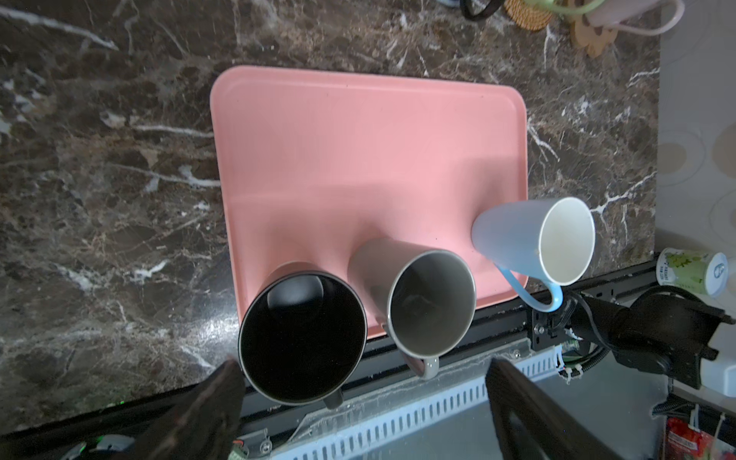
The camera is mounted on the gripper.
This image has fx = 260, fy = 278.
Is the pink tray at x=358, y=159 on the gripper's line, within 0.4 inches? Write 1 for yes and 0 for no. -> 0
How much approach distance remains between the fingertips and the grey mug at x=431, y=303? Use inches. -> Approx. 5.3 inches.
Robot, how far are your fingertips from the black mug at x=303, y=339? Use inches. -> Approx. 7.1 inches.
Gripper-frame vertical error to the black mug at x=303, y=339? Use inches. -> 4.7 inches down.
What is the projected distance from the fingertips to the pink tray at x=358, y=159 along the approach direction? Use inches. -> Approx. 9.0 inches.
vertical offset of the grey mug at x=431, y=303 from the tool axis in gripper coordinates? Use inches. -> 3.4 inches down.
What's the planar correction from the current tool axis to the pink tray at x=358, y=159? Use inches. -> 0.3 inches left / 0.9 inches up.
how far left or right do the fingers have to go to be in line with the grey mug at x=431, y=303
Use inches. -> 2.6 inches right.
